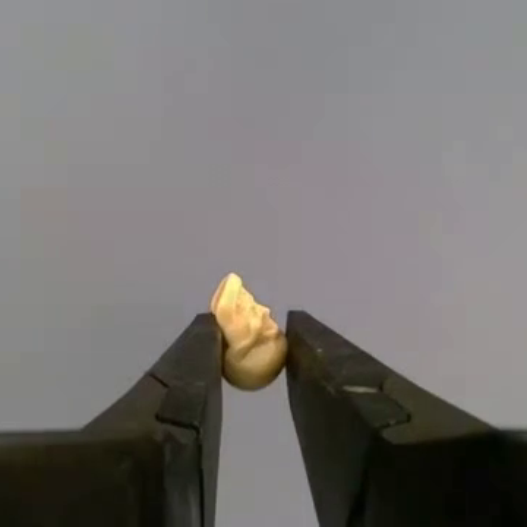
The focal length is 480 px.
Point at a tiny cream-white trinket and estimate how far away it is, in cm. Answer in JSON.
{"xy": [248, 337], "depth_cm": 9.7}
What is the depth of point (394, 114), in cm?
19.6
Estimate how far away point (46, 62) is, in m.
0.182
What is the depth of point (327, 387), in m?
0.075
